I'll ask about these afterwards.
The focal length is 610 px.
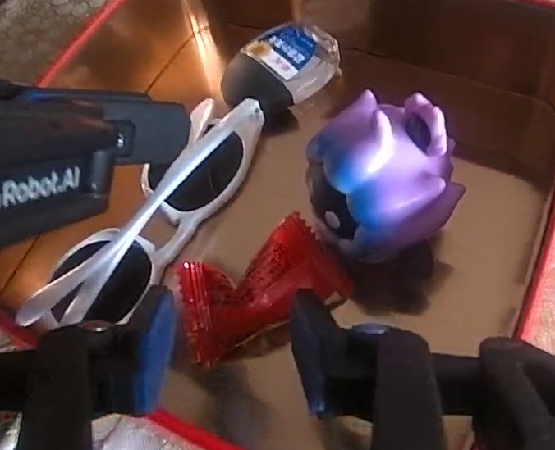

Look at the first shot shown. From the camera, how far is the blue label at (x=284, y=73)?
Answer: The estimated depth of the blue label at (x=284, y=73) from the camera is 24.7 centimeters.
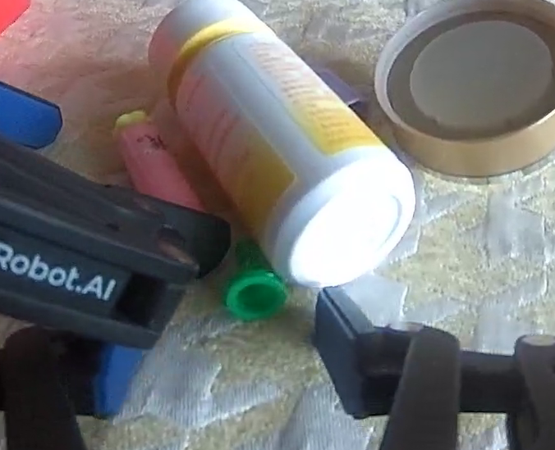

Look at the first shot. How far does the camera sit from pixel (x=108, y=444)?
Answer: Pixel (x=108, y=444) appears at a camera distance of 20.0 centimeters.
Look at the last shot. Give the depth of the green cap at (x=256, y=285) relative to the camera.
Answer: The green cap at (x=256, y=285) has a depth from the camera of 16.7 centimeters.
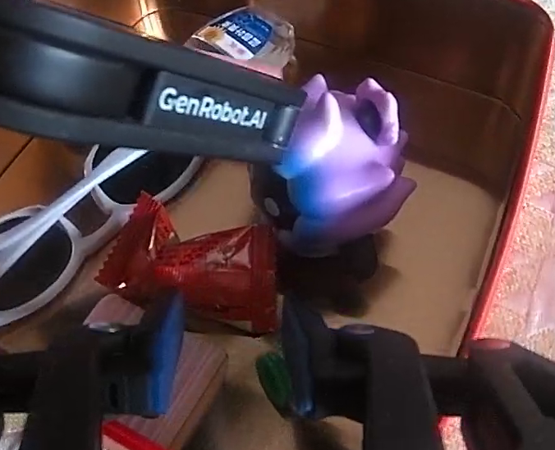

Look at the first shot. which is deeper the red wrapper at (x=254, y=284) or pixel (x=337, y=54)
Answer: Of the red wrapper at (x=254, y=284) and pixel (x=337, y=54), the more remote from the camera is pixel (x=337, y=54).
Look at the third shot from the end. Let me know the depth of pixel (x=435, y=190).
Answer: The camera's distance to pixel (x=435, y=190) comes out to 17.9 centimeters.
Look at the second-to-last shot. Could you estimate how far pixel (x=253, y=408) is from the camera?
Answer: The picture puts pixel (x=253, y=408) at a depth of 15.4 centimeters.
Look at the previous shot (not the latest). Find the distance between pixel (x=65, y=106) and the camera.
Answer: The distance from the camera to pixel (x=65, y=106) is 23.6 centimeters.
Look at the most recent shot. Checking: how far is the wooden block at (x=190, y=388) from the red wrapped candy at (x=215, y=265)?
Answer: The distance from the wooden block at (x=190, y=388) to the red wrapped candy at (x=215, y=265) is 3.9 centimeters.
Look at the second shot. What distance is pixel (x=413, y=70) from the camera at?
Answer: The camera is separated from pixel (x=413, y=70) by 21.5 centimeters.
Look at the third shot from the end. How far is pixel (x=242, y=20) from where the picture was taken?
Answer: From the lens, pixel (x=242, y=20) is about 28.1 centimeters away.
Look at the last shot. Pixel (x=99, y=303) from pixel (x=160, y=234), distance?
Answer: Measured point to point, pixel (x=99, y=303) and pixel (x=160, y=234) are 3.0 centimeters apart.
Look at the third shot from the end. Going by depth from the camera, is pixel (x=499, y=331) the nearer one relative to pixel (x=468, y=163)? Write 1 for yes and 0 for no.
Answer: 1
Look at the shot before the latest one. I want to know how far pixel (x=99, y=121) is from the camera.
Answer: Relative to the camera, pixel (x=99, y=121) sits at a depth of 22.9 centimeters.
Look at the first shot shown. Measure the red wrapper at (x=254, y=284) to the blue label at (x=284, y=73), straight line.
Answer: The blue label at (x=284, y=73) lies at a distance from the red wrapper at (x=254, y=284) of about 9.7 centimeters.
